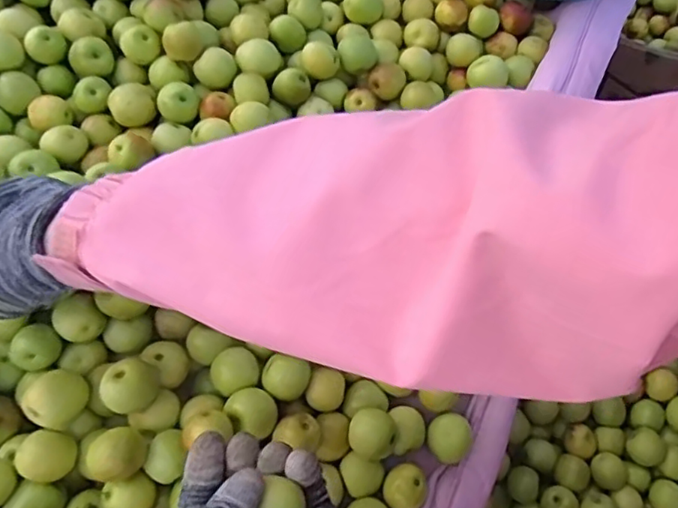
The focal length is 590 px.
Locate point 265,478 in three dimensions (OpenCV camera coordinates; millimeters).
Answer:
(-36, 118, 325)

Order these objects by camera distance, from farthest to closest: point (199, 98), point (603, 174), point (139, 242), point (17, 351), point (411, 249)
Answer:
point (199, 98) > point (17, 351) > point (139, 242) > point (411, 249) > point (603, 174)

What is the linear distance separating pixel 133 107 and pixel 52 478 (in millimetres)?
281

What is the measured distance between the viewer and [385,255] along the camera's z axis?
25.7 cm

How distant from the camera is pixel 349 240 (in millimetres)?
262

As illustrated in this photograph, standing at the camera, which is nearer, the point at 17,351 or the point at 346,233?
the point at 346,233

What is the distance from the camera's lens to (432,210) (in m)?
0.249

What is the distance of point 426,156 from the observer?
0.251 m

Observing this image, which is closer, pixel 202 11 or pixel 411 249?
pixel 411 249

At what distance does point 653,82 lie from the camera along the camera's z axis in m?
0.851

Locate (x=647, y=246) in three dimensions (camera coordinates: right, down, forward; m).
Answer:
(0.102, -0.003, 0.185)

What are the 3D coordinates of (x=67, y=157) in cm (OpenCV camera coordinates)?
(-21.0, -7.8, 49.2)

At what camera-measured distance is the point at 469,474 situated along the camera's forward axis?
1.428ft

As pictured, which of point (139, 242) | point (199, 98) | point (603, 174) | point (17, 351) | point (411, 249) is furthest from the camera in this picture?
point (199, 98)

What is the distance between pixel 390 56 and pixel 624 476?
46.7 cm

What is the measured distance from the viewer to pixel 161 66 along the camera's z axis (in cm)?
51.3

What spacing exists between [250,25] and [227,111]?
92mm

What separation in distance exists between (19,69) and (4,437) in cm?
29.8

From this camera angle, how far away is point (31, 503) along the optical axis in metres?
0.381

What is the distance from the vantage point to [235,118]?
48.8 cm

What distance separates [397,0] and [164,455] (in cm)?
45.5

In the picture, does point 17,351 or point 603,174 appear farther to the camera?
point 17,351

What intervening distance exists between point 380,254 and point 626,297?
0.104m
